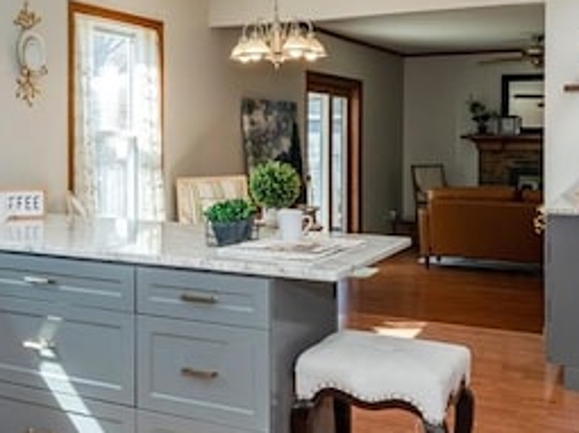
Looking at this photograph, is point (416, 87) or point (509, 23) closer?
point (509, 23)

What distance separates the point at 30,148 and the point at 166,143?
1498 mm

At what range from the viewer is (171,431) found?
2789mm

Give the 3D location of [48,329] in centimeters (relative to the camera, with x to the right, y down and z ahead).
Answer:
(-86, 41, 293)

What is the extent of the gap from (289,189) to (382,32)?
614 cm

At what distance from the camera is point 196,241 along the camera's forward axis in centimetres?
310

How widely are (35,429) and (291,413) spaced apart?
98cm

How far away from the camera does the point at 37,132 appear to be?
450 centimetres

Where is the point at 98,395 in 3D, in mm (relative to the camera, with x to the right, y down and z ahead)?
(-661, 618, 2874)

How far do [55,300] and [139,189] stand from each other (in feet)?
8.89

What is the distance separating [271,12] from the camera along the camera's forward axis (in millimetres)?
6219

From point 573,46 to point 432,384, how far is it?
3.56 m

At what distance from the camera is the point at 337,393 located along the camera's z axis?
2.65 metres

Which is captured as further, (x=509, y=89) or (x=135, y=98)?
(x=509, y=89)

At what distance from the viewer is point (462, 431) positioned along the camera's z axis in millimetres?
2889

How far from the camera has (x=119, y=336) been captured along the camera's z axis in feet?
9.26

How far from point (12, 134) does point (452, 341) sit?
122 inches

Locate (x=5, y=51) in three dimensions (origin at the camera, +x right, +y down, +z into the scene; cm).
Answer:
(-151, -88, 423)

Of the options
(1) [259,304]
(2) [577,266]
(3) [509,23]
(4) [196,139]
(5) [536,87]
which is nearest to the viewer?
(1) [259,304]

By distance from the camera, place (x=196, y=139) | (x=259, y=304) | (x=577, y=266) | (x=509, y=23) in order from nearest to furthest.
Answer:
(x=259, y=304) < (x=577, y=266) < (x=196, y=139) < (x=509, y=23)

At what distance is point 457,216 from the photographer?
8.85 metres

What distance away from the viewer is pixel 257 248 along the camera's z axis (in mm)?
2837

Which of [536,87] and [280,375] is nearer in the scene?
[280,375]
